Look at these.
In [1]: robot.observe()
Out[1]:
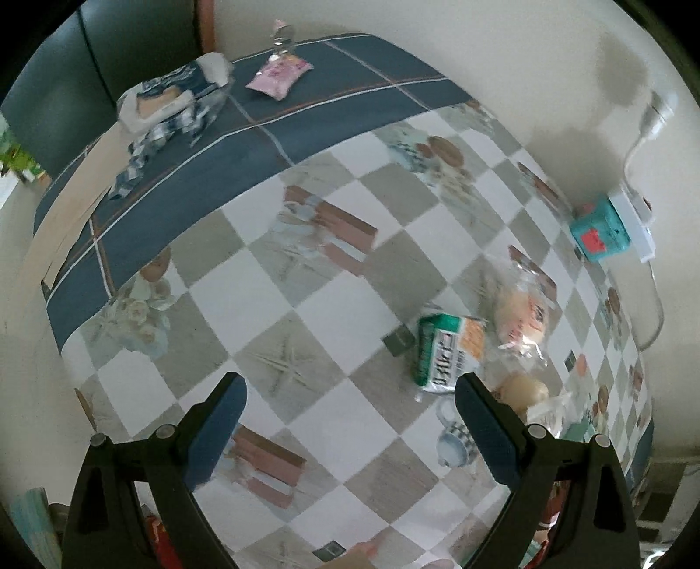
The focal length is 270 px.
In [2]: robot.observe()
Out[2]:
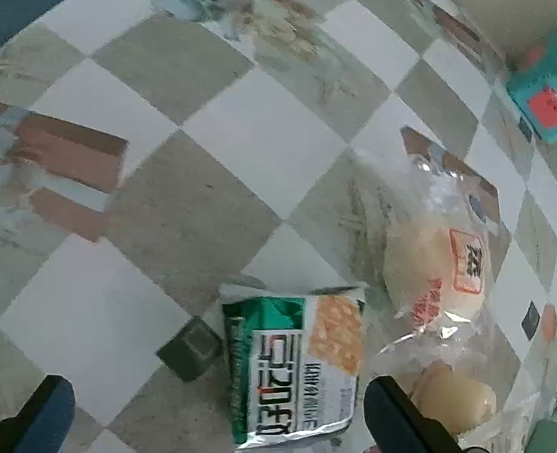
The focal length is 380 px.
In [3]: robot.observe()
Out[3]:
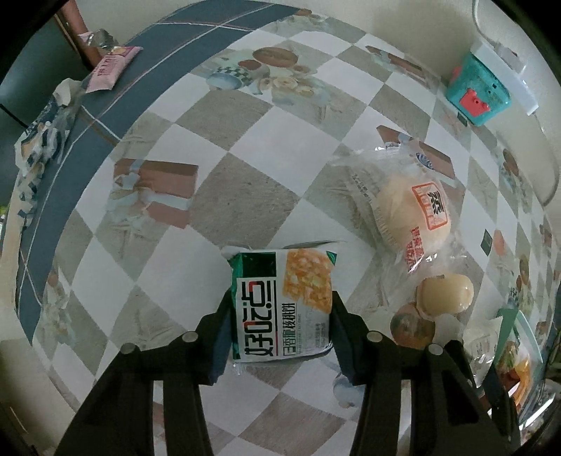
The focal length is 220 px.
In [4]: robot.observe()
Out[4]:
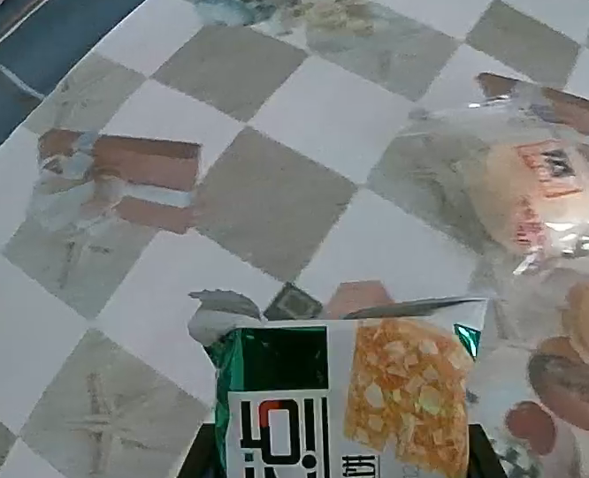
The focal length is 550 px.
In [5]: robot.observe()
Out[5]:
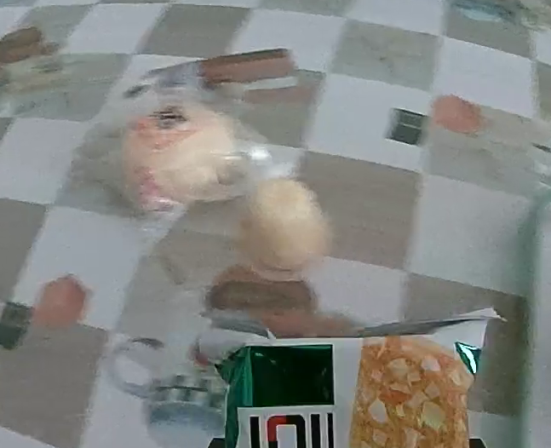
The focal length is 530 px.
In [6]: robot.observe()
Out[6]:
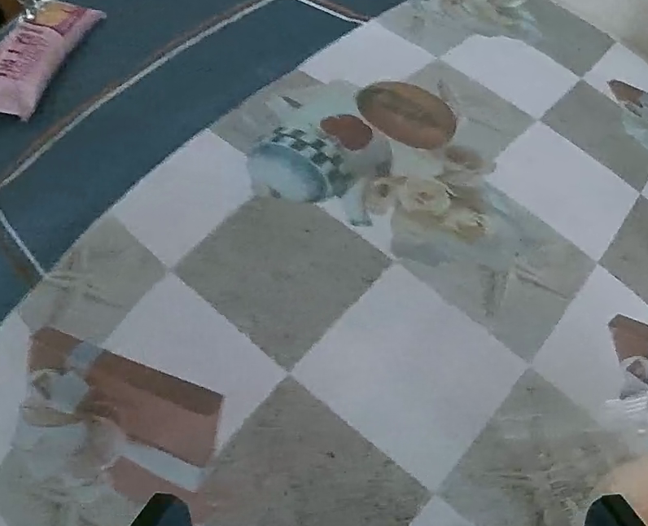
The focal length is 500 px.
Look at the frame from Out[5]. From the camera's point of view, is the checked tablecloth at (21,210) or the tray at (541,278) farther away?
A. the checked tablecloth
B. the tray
A

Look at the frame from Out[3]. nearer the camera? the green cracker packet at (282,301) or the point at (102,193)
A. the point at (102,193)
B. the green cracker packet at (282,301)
B

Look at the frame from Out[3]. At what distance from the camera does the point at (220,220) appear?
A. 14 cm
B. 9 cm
A

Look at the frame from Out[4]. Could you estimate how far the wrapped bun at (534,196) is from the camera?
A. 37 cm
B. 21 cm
B

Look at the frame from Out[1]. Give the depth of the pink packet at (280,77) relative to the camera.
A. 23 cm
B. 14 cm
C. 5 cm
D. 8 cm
A

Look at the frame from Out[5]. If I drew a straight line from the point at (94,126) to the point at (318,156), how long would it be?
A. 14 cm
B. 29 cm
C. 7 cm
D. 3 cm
A

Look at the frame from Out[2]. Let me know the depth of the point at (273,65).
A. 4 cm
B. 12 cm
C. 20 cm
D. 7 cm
C

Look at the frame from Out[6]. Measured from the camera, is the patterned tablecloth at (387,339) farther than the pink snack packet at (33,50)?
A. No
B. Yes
A

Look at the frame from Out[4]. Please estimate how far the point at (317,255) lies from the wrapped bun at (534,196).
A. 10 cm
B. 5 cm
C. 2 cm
A

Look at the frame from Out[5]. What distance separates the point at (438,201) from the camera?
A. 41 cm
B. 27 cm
B

